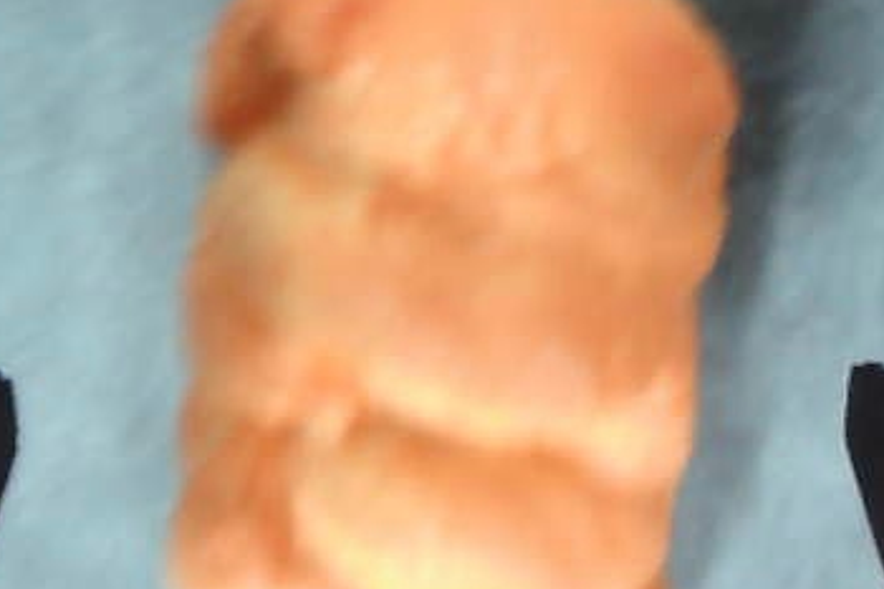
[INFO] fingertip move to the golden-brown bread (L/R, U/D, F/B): right: 0mm, up: 15mm, back: 15mm
